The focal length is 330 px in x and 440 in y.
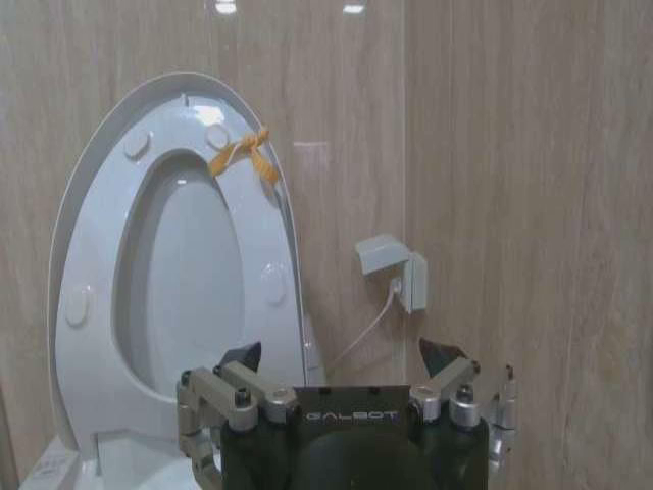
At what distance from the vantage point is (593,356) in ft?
1.045

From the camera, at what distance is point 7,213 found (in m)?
0.755

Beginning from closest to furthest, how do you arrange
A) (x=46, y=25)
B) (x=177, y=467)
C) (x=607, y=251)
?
(x=607, y=251), (x=177, y=467), (x=46, y=25)

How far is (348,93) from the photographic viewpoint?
2.713ft

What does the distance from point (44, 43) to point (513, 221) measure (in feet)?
3.280

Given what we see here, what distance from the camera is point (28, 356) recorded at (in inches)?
30.48

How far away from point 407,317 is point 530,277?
0.455 meters

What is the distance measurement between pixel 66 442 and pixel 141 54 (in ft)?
2.060

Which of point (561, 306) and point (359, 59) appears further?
point (359, 59)

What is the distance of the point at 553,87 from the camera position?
361mm

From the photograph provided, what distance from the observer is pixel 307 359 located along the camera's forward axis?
20.22 inches

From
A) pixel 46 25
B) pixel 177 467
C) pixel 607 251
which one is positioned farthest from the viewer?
pixel 46 25

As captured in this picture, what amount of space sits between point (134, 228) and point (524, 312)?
0.587 meters

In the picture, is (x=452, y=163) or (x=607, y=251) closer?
(x=607, y=251)

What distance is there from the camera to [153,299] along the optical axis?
551 mm

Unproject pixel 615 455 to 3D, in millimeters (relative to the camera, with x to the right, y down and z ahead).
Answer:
(263, 144, 299)

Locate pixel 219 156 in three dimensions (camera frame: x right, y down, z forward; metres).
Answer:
(-0.175, -0.109, 0.522)

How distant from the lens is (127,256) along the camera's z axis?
529 mm

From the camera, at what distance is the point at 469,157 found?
53.6 cm

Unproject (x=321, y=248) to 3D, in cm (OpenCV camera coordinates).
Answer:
(-2.1, 0.1, 86.1)

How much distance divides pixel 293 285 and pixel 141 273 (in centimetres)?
26.2

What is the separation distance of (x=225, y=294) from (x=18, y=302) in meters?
0.591

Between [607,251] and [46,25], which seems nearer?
[607,251]
